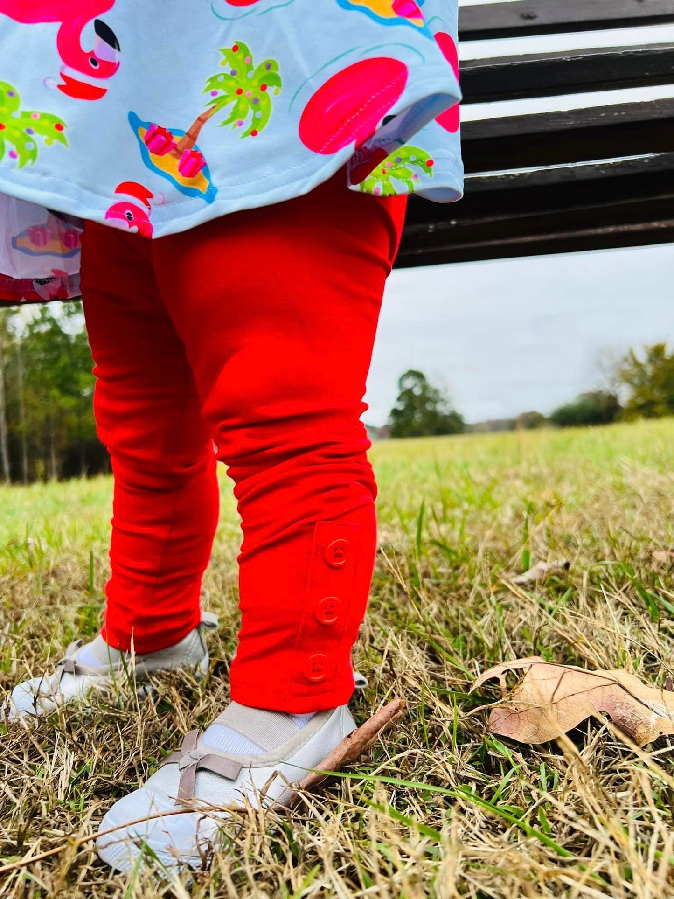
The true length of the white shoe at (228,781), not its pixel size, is 13.2 cm.
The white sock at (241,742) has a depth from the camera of 36.4 cm.
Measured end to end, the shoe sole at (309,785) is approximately 13.3 cm.
